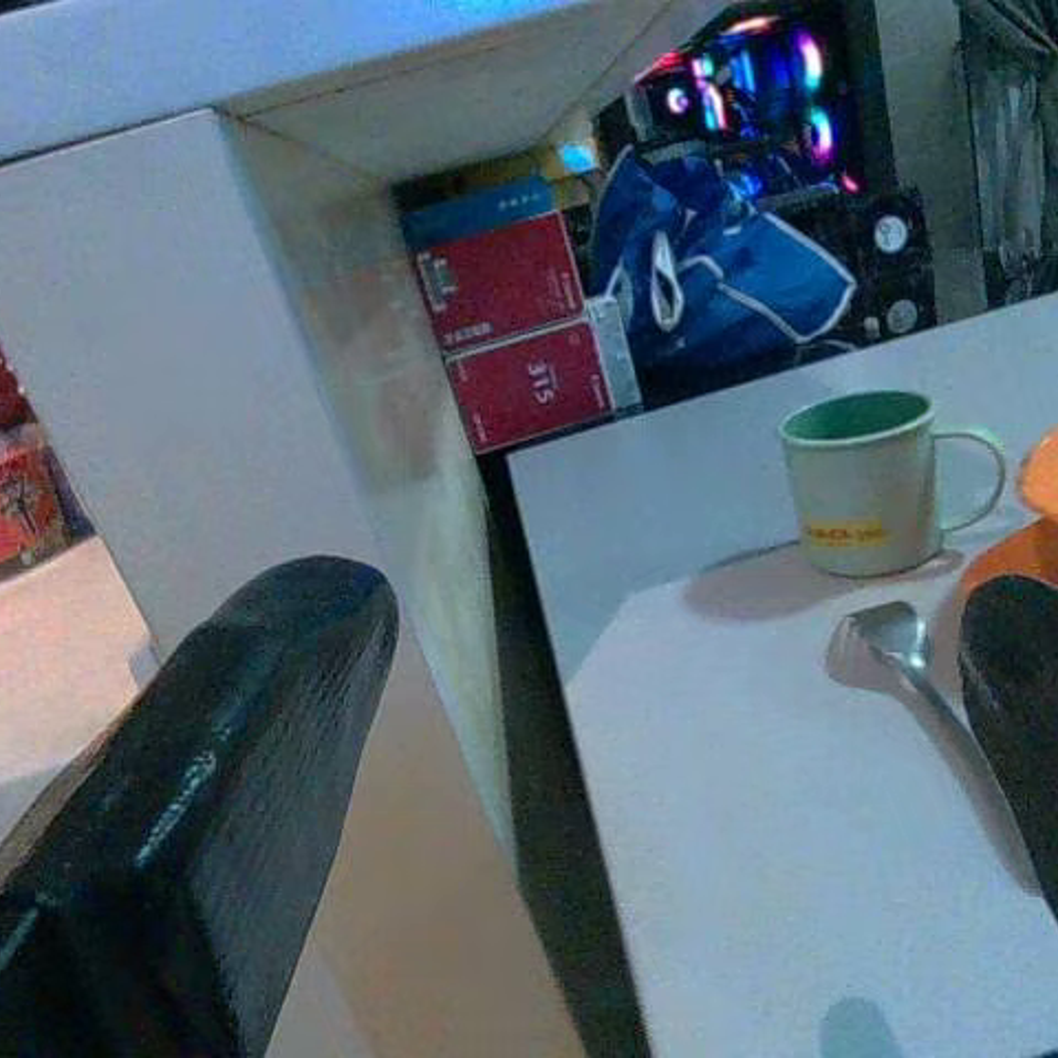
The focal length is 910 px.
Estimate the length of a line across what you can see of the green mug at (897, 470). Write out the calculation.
Actual size: about 9.8 cm
Endpoints: (883, 390), (915, 564)
Size in pixels = sqrt((915 - 883)^2 + (564 - 390)^2) = 177 px
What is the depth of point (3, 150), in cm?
26.0
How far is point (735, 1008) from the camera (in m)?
0.282
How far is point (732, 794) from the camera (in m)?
0.367
